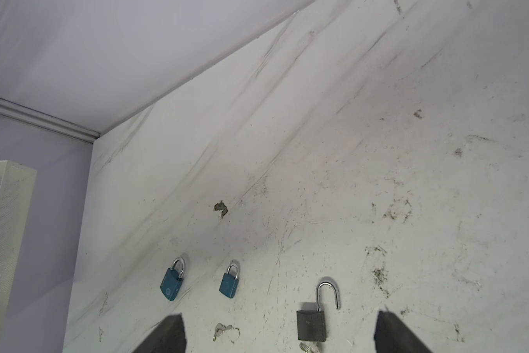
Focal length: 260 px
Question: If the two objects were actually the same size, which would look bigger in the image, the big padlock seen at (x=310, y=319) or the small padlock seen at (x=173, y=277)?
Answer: the big padlock

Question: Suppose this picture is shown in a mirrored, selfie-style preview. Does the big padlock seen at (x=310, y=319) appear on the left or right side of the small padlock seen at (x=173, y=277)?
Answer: left

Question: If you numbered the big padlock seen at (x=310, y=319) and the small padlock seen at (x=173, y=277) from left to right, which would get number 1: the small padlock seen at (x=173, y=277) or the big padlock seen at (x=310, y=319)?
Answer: the small padlock

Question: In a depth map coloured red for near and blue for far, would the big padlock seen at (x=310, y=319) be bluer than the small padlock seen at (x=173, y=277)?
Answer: no

